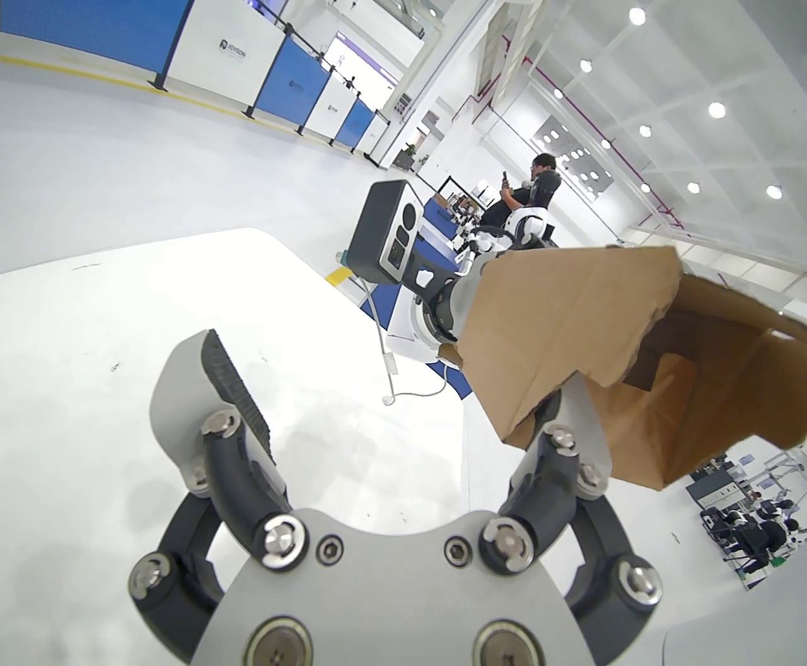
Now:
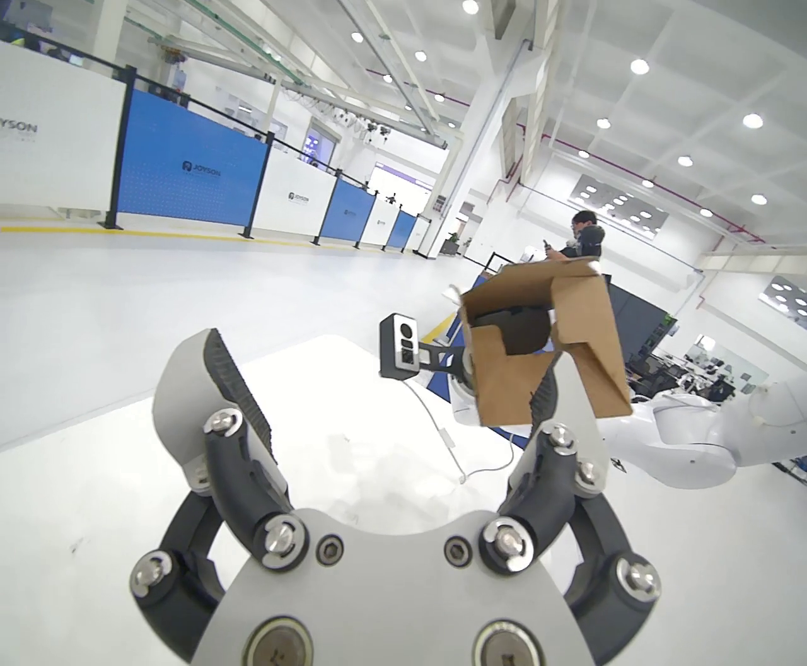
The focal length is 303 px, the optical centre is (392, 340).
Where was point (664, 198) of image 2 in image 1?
[614, 163]
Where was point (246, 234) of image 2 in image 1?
[158, 84]
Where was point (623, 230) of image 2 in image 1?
[571, 186]
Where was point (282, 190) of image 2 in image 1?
[212, 34]
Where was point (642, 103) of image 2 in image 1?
[628, 56]
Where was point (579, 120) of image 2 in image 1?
[563, 54]
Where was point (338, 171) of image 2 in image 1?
[288, 27]
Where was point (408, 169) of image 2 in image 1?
[374, 52]
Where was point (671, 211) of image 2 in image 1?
[616, 178]
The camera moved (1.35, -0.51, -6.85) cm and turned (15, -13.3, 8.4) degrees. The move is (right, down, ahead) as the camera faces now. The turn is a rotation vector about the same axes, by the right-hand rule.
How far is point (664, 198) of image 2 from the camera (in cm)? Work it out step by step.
Match in image 1: (614, 163)
Lens distortion: too large to triangulate
Estimated depth ≈ 564.8 cm
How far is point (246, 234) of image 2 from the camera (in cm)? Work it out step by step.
Match in image 1: (158, 84)
Lens distortion: too large to triangulate
Estimated depth ≈ 340.3 cm
